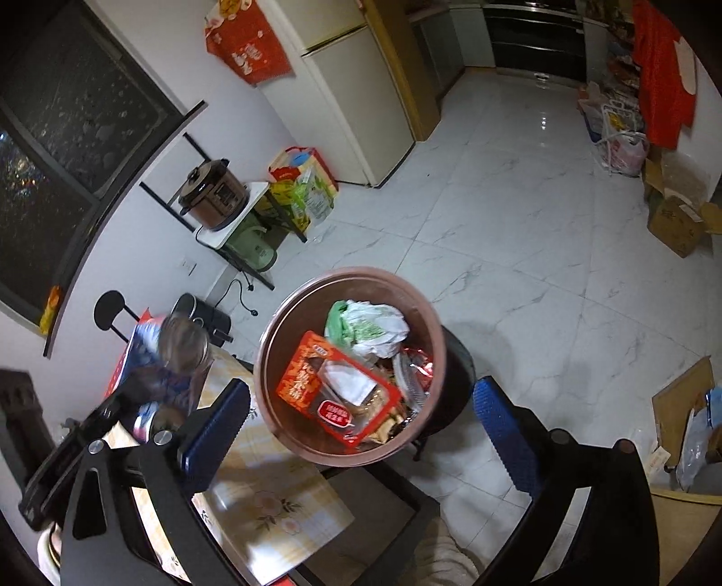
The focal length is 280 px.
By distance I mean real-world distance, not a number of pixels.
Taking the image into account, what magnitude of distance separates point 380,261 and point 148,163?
1.287 m

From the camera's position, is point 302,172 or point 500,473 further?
point 302,172

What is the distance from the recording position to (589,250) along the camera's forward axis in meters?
0.882

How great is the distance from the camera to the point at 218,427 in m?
0.081

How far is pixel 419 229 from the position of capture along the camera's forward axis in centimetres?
126.0

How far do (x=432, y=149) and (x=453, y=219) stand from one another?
63.3cm

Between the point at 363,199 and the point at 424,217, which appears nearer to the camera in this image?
the point at 424,217

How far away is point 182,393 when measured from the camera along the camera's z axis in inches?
7.05

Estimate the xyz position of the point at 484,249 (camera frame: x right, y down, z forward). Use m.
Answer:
(0.532, -0.216, 1.087)

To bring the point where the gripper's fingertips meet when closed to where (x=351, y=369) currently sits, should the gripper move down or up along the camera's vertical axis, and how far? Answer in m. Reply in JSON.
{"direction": "down", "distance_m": 0.054}

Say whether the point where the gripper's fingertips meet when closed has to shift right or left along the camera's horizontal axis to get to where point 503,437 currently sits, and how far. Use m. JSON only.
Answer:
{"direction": "right", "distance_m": 0.050}

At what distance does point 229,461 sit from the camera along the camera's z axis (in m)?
0.278

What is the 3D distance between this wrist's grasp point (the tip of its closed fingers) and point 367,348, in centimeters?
24.7

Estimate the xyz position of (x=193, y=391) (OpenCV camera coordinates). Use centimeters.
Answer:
(-13.6, 7.5, 18.9)

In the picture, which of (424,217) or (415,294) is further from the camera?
(424,217)

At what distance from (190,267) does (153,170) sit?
61.1 cm

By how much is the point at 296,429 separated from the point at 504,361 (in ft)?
2.613

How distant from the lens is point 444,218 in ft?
4.062

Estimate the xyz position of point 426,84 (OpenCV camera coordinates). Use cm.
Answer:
(42.8, -139.2, 135.5)

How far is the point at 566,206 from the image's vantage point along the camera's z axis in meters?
1.008

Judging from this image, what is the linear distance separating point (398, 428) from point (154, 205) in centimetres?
147.8

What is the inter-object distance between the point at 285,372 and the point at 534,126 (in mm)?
2015

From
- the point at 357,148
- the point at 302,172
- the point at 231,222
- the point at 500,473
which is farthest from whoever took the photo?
the point at 302,172

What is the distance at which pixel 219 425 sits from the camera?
82 millimetres

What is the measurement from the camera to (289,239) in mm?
1591

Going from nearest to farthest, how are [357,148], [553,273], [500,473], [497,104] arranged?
[500,473] < [553,273] < [357,148] < [497,104]

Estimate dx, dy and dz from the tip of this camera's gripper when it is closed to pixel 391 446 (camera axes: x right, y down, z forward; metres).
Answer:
(0.032, 0.119, 0.138)
